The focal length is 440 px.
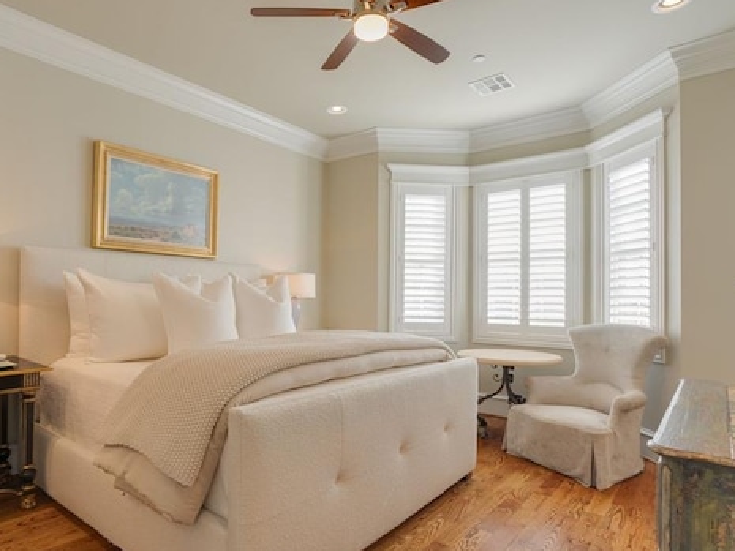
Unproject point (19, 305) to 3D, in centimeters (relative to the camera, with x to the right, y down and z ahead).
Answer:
(-212, 18, 242)

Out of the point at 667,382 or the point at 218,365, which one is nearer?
the point at 218,365

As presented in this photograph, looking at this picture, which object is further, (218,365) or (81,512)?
(81,512)

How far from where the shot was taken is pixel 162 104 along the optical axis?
131 inches

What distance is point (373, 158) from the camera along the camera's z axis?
15.1 feet

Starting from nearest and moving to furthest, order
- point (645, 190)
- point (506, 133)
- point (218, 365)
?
point (218, 365), point (645, 190), point (506, 133)

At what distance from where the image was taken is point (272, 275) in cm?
414

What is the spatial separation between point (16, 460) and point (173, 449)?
1.91 meters

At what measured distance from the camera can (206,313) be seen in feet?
7.95

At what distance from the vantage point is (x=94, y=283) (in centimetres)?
243

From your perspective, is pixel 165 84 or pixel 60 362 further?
pixel 165 84

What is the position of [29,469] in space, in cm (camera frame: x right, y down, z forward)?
(-173, 99, 200)

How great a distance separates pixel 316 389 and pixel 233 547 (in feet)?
1.93

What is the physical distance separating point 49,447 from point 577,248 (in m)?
4.18

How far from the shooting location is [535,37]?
3012mm

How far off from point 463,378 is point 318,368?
1115 millimetres

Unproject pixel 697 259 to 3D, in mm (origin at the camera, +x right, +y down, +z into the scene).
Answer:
(2115, -90, 3133)

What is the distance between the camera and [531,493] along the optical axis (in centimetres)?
258

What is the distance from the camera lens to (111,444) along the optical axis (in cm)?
148

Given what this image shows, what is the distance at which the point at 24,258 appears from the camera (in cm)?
241

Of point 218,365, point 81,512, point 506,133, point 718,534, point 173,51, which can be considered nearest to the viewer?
point 718,534

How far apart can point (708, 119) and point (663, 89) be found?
1.42 ft

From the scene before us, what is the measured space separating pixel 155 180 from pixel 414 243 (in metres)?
2.52
